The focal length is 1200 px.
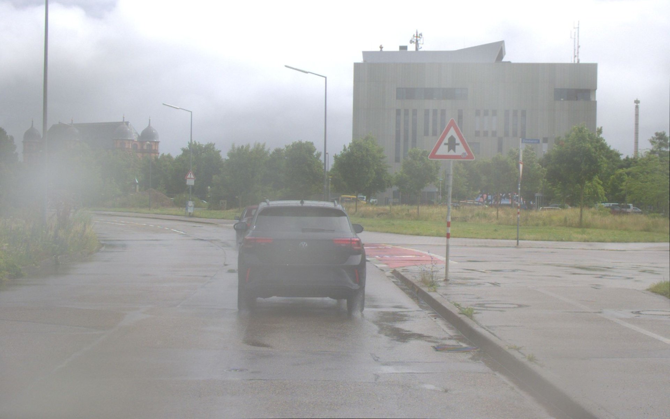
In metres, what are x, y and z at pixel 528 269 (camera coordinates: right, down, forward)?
(3.40, 1.11, 20.80)

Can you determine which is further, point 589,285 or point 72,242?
point 72,242

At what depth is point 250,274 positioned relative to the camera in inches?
611

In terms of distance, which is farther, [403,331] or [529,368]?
[403,331]

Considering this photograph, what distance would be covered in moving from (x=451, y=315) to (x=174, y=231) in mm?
3939

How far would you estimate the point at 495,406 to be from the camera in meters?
9.39

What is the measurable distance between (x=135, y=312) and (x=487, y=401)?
774cm

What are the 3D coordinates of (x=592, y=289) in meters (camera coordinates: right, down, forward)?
(4.23, 1.37, 19.49)

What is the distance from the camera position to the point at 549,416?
898 cm

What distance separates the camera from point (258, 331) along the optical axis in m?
15.5

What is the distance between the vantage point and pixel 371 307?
15608 mm

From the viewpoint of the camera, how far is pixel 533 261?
20.8m

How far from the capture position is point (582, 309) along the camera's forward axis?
16064 millimetres

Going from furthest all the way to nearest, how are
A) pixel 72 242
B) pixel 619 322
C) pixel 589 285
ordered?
1. pixel 72 242
2. pixel 589 285
3. pixel 619 322

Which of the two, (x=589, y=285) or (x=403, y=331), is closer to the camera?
(x=403, y=331)

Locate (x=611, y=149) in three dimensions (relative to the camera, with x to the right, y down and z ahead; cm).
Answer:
(1580, -314, 6786)

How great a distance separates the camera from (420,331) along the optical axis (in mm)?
15111

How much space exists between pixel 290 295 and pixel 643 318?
448 cm

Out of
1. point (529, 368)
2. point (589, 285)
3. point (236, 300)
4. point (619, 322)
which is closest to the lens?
point (529, 368)

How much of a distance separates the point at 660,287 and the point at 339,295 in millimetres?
6424

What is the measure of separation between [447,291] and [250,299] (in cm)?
423

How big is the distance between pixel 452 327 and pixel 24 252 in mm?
12754

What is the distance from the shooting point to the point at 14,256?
23857 mm
